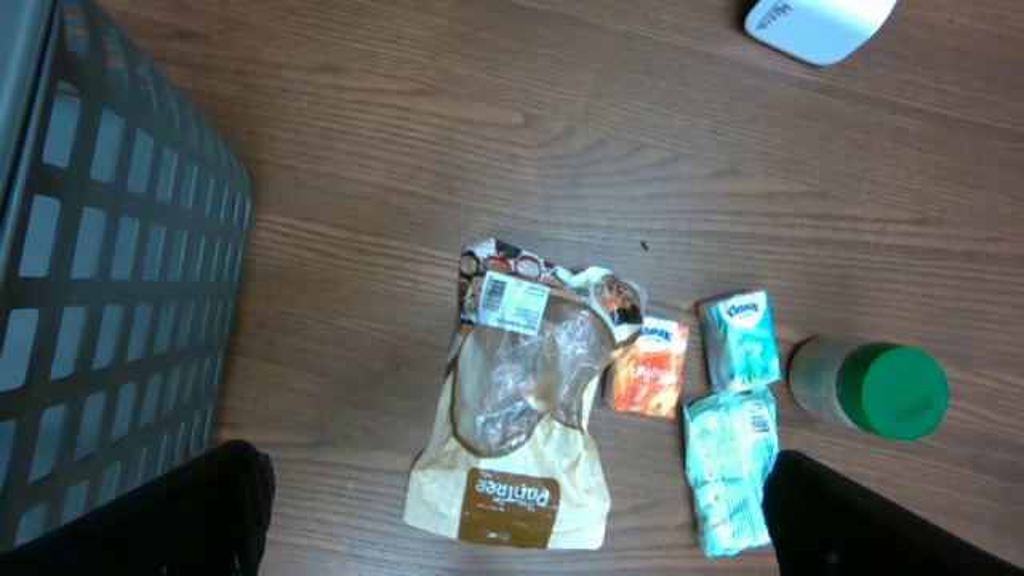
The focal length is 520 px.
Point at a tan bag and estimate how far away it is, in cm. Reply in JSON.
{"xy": [506, 482], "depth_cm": 37.5}
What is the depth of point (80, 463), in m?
0.215
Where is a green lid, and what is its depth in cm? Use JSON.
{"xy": [893, 384], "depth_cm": 35.3}
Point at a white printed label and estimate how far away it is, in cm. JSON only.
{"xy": [514, 298], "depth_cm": 37.9}
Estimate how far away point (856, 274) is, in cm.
44.2
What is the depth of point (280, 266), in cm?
39.6
